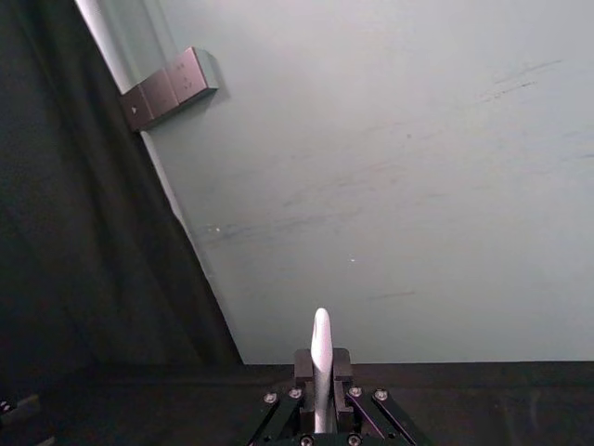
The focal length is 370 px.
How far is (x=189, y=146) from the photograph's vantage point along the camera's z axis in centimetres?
87.5

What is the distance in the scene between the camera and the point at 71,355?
814mm

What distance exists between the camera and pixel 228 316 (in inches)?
38.96

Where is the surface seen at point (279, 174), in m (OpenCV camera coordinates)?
(-0.036, -0.106, 0.788)

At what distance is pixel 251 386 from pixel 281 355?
465 millimetres

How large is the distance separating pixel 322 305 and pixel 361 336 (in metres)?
0.111

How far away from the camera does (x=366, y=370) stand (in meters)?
0.439

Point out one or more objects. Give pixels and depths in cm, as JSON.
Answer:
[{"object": "handle", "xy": [322, 357], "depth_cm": 14.7}]

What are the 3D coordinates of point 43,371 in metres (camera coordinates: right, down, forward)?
(-0.541, 0.316, 0.774)

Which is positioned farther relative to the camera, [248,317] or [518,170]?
[248,317]

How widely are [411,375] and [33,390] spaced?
30.93 inches

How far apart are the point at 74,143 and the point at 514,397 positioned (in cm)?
93.7

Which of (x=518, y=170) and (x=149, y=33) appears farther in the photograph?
(x=149, y=33)

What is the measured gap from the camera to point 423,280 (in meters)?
0.717

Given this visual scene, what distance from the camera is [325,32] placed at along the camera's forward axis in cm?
65.6

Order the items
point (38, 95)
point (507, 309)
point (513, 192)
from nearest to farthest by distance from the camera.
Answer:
point (513, 192) < point (507, 309) < point (38, 95)

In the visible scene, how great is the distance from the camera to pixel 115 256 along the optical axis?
87.6 centimetres

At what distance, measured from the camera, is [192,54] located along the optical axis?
29.32 inches
